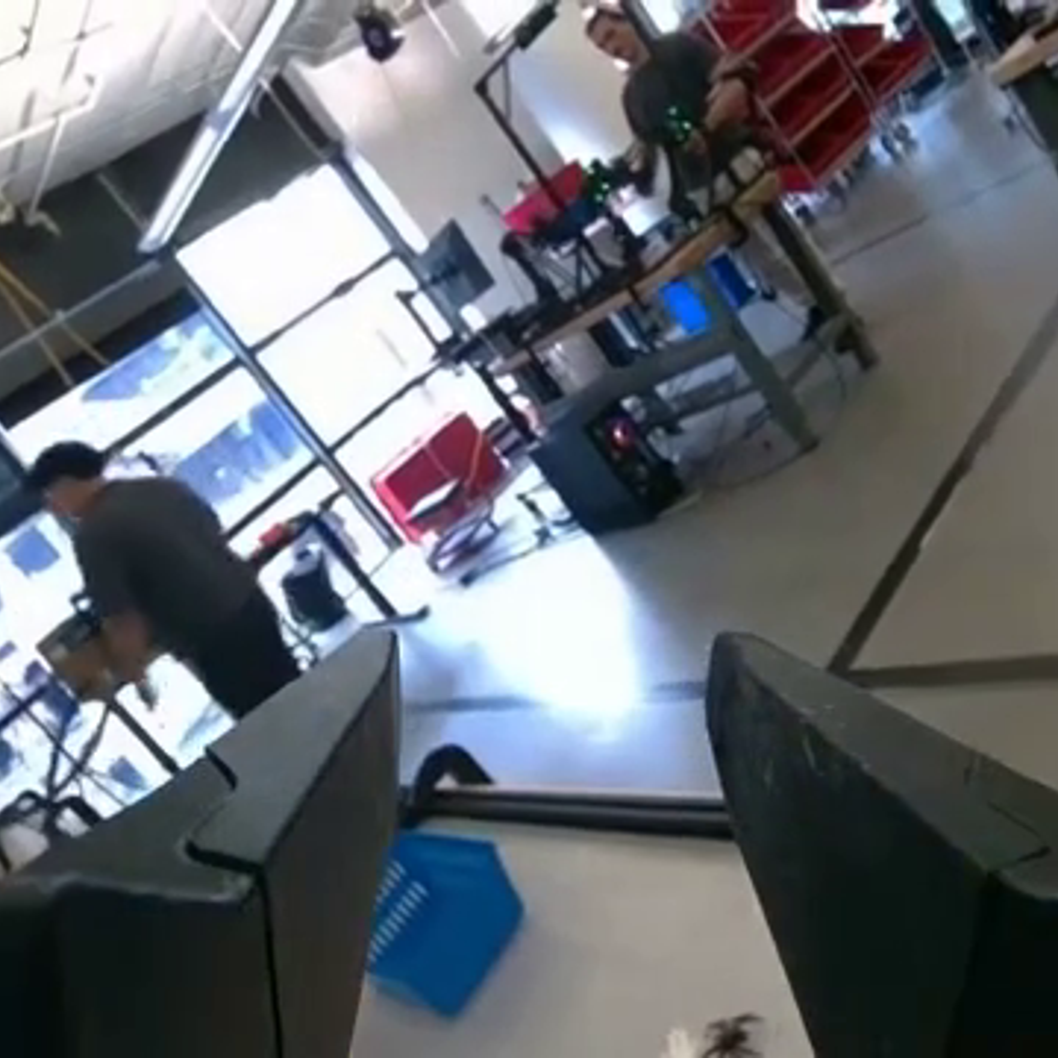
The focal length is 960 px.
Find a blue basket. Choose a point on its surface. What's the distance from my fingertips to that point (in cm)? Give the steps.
Where the fingertips would meet: at (583, 686), depth: about 10.9 cm
Blue basket: at (445, 927), depth: about 63.1 cm
Ahead = object depth - fingertip depth = 63.1 - 10.9 = 52.2 cm
Right of the fingertips: about -4.1 cm
Down from the fingertips: about 24.8 cm
Total distance = sqrt(ahead^2 + right^2 + down^2) = sqrt(52.2^2 + (-4.1)^2 + 24.8^2) = 57.9 cm
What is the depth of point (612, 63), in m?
3.886
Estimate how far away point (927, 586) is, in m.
2.293
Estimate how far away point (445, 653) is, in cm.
386.5
